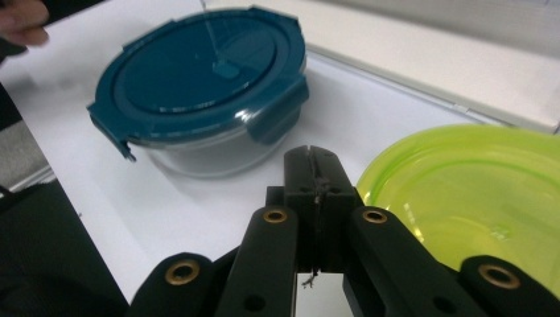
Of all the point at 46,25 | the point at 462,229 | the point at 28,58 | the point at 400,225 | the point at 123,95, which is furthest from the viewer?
the point at 46,25

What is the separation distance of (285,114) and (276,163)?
0.187 feet

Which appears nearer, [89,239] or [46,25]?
[89,239]

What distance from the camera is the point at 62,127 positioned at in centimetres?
28.8

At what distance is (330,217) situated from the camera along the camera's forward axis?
79mm

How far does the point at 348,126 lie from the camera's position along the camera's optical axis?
0.230 metres

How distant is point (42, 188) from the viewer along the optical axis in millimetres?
247

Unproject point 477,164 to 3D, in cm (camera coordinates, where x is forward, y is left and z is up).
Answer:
(15.2, -10.5, -0.3)

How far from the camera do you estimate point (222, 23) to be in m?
0.226

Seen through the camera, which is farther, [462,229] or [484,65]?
[484,65]

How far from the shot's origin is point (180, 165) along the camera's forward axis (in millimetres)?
214

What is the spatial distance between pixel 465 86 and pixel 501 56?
5.0 cm

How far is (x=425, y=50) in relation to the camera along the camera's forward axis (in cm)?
25.2

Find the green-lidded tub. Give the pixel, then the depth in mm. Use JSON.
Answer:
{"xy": [476, 192], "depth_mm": 148}

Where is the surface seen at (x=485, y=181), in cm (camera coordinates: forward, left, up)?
(14.9, -10.7, -1.2)

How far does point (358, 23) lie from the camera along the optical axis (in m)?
0.298

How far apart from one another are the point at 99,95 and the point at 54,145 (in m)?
0.127

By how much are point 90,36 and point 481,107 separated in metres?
0.488
